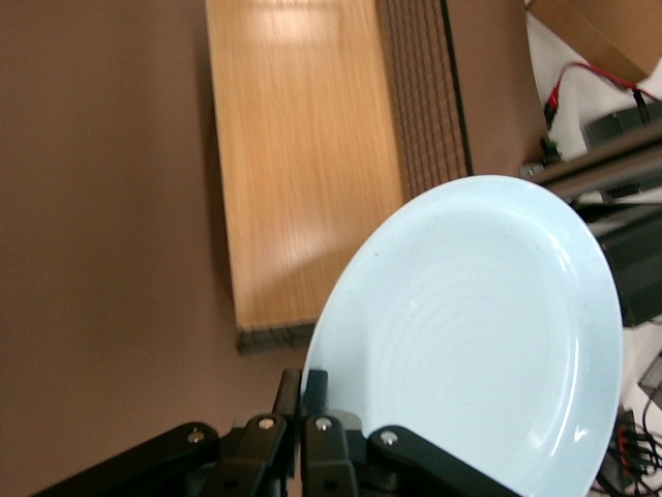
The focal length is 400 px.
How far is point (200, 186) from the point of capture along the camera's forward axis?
468 mm

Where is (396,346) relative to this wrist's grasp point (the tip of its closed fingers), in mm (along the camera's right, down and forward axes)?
(38, -19, 7)

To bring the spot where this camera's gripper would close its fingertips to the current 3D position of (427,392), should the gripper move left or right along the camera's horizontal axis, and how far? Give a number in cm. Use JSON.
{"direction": "right", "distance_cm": 5.3}

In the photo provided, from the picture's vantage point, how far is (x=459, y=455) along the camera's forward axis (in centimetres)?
18.8

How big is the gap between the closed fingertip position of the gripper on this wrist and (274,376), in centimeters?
31.5

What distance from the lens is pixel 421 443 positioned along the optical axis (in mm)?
108

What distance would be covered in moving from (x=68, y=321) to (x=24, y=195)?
0.14 m

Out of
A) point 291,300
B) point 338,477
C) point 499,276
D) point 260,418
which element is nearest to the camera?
point 338,477

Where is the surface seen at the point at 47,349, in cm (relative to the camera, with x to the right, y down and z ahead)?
(-30.0, 10.4, 41.5)

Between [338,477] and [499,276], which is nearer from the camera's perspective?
[338,477]

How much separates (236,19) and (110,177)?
235mm

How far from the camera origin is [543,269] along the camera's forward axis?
0.645ft

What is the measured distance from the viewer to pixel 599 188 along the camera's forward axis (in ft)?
1.47

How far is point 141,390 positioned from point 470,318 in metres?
0.39

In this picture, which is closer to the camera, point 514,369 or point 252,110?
point 514,369

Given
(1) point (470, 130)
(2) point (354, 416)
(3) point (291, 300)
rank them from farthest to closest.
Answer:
(1) point (470, 130) > (3) point (291, 300) > (2) point (354, 416)

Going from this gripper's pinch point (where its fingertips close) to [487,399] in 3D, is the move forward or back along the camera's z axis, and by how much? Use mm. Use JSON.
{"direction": "forward", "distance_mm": 31}

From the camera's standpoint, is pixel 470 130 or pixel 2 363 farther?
pixel 470 130

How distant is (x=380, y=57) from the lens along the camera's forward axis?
0.35 metres

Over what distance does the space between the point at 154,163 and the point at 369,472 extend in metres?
0.44

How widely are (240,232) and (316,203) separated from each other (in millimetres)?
64

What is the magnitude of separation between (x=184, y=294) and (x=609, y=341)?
15.57 inches

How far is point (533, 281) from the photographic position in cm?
19.6

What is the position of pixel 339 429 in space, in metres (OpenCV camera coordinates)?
(0.002, 0.052, 0.116)

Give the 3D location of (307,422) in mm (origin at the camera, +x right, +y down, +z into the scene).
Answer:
(-8, 51, 118)

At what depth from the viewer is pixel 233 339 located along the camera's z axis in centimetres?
45.6

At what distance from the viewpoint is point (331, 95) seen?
1.104ft
